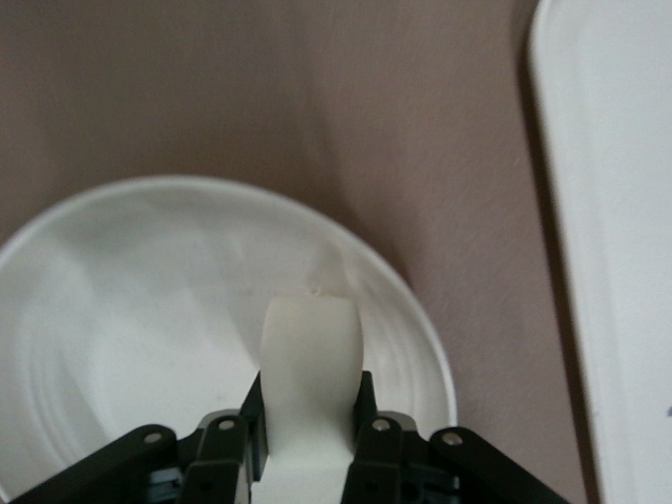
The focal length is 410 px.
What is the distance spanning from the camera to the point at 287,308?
136mm

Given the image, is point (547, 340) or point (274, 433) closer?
point (274, 433)

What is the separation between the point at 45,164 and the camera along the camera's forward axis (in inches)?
6.34

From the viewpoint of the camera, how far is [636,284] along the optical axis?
163 millimetres

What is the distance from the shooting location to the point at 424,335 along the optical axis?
0.16 m

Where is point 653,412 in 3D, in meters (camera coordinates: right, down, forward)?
(0.139, 0.069, 0.179)

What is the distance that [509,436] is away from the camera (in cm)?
18.6

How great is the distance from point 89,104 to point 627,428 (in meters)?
0.26

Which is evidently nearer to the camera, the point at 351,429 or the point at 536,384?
the point at 351,429

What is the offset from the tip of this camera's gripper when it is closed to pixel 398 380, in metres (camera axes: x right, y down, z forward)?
(0.036, -0.009, 0.010)

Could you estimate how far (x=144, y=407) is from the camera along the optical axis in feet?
0.61

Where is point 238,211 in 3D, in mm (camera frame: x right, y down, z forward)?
(-38, -17, 154)

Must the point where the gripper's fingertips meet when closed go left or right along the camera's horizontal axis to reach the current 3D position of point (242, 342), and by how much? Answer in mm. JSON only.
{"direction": "left", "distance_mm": 32}

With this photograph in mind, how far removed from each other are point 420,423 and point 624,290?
0.328 ft

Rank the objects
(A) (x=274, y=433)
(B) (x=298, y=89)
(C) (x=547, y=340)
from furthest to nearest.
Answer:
(C) (x=547, y=340) > (B) (x=298, y=89) > (A) (x=274, y=433)

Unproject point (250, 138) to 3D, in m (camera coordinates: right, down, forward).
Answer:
(-0.034, -0.045, 0.155)

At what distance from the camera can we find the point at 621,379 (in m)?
0.17

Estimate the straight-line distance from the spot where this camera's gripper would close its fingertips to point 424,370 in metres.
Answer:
0.05

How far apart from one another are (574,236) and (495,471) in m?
0.10

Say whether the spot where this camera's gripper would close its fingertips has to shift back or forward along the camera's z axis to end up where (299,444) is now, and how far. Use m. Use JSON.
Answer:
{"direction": "back", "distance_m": 0.036}

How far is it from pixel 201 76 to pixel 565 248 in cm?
15.5

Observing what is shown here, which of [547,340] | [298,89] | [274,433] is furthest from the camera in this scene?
[547,340]

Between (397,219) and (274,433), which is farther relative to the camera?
(397,219)

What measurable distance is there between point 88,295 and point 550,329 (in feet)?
0.63

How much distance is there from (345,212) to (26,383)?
0.500 ft

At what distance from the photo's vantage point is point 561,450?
187 millimetres

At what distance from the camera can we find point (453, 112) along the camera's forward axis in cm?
15.0
